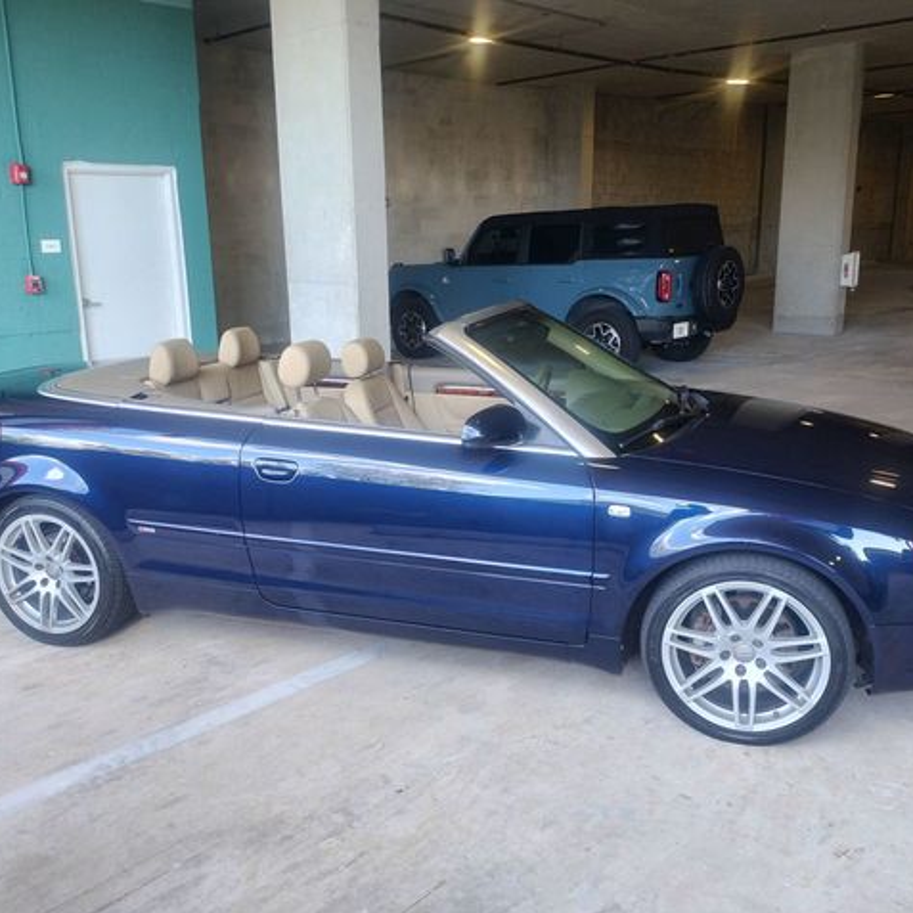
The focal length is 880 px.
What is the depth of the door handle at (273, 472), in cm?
311.4
